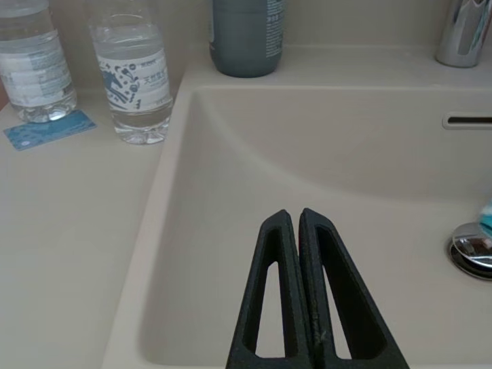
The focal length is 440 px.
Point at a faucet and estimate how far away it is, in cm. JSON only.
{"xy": [467, 53], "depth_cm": 46.5}
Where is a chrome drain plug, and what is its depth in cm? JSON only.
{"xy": [486, 254], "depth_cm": 41.4}
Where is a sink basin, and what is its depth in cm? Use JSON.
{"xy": [383, 149], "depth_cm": 46.5}
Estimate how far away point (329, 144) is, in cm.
46.3
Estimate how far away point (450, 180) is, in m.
0.477
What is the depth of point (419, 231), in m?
0.455
